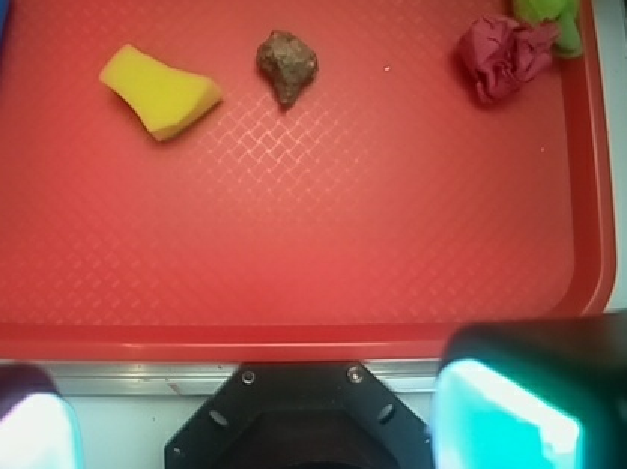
Tell me the distance from the camera to the red paper at <501, 56>. Use a full sentence.
Seen from the camera, the red paper at <501, 56> lies at a depth of 28.9cm.

Where along the depth axis is pixel <313, 284>, counting from the camera? Use a full sentence.
Along the camera's viewing axis, pixel <313, 284> is 29.6cm out.

Estimate how far from the lens pixel <20, 232> is. Use a full sentence.
Pixel <20, 232> is at a depth of 27.4cm.

What is the distance between the camera and pixel <268, 388>? Use a full sentence.
The depth of pixel <268, 388> is 26.5cm.

How far is the red paper at <501, 56> from pixel <220, 17>? Use a full sentence.
The direct distance between the red paper at <501, 56> and pixel <220, 17> works out to 16.8cm.

pixel <376, 296> further than 60cm from cam
(yes/no)
no

Please tell me the depth of pixel <5, 72> as seen from the camera. Use a full sentence.
Pixel <5, 72> has a depth from the camera of 27.7cm.

what depth is pixel <220, 17> at
Use a full sentence.
The camera is separated from pixel <220, 17> by 29.6cm.

